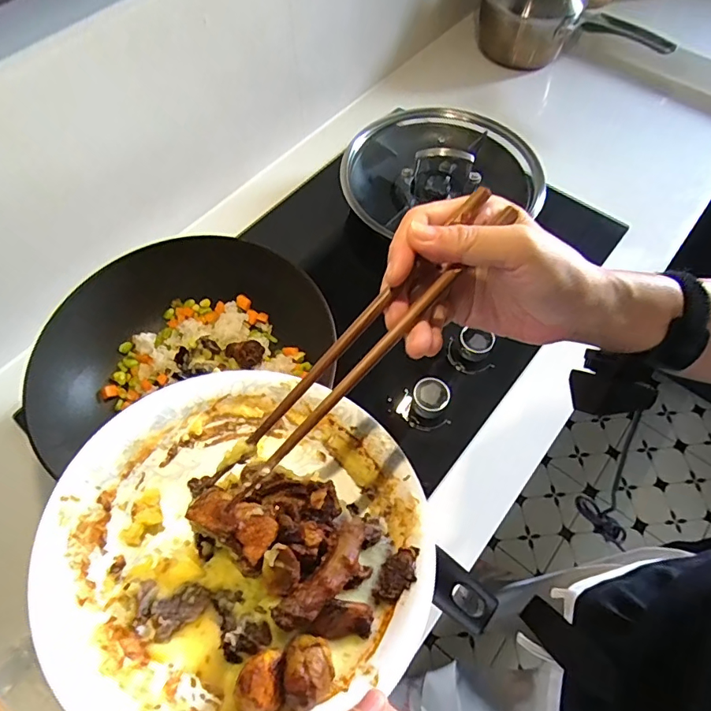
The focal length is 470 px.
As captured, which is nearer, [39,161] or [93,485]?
[93,485]

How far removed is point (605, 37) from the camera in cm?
85.2

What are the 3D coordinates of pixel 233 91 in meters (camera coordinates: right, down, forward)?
(-0.171, -0.371, 0.661)

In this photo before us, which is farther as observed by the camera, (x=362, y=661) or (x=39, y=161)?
(x=39, y=161)

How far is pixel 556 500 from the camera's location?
1.430 meters

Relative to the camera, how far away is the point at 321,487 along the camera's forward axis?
261 millimetres

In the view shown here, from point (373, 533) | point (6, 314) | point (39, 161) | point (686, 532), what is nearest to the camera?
point (373, 533)

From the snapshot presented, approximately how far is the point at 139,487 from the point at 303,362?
249 millimetres

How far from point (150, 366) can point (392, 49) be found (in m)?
0.959

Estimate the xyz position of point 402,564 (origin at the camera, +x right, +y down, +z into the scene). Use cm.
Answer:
(2.6, 11.7, 26.3)

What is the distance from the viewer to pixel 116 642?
22.3 cm

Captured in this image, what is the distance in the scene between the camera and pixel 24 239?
559 mm

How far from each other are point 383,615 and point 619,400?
0.220 m

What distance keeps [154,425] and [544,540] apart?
1.375 meters

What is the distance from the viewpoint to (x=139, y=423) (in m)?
0.277

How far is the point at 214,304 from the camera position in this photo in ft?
1.812

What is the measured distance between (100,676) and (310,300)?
388 millimetres

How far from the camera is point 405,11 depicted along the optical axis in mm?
963

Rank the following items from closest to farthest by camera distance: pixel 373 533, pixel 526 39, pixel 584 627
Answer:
pixel 373 533, pixel 584 627, pixel 526 39

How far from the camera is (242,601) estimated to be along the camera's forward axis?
9.71 inches

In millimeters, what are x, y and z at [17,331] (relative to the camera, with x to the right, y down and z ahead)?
(-433, -31, 604)

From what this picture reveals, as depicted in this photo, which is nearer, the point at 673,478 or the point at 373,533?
the point at 373,533

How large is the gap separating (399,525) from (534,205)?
599 mm
